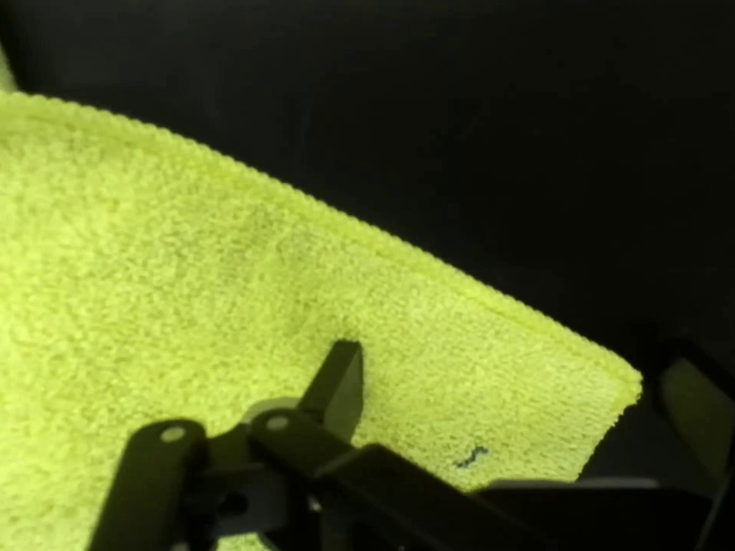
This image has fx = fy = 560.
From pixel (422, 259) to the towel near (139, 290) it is 0.070 metres.
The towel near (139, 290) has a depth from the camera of 0.141 metres.
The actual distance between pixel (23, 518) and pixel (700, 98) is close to 0.202 metres.
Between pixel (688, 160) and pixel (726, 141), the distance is 0.011 metres.
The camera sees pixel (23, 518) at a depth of 0.149 metres.
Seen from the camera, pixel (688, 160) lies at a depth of 0.139 metres.
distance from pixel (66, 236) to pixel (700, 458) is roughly 0.162 metres
